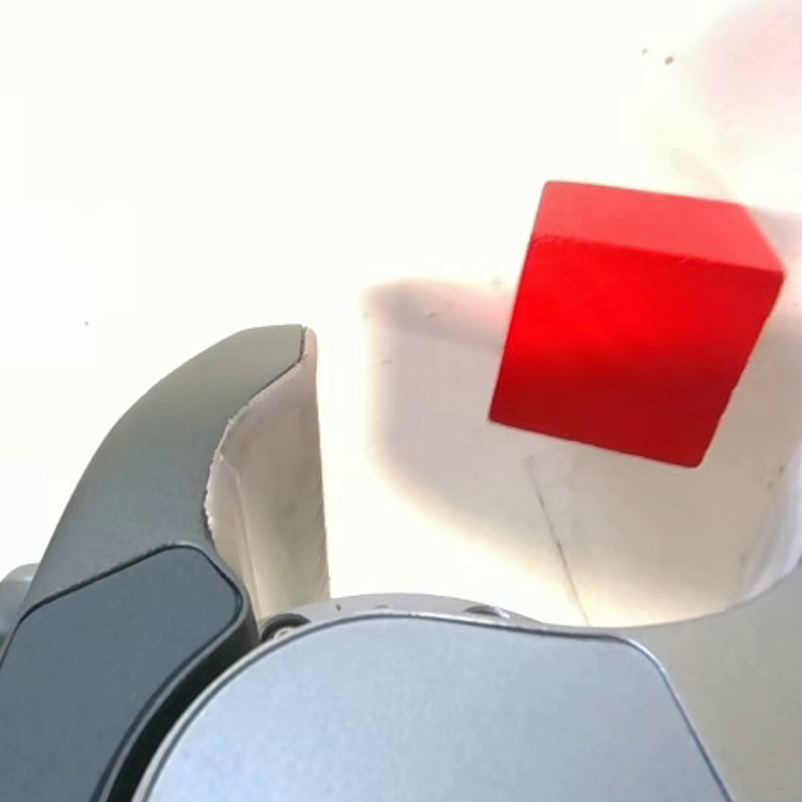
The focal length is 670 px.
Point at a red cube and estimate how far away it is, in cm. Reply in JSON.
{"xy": [635, 317], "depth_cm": 11.4}
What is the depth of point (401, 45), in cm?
14.2
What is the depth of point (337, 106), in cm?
15.3
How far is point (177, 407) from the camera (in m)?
0.10
